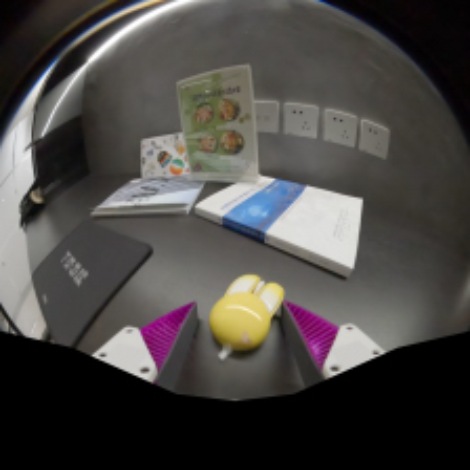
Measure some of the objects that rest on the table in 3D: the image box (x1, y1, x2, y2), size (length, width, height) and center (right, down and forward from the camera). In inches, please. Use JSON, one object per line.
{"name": "yellow computer mouse", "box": [210, 275, 283, 359], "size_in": [3.5, 2.1, 2.0], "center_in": [0.4, 3.2, 6.6]}

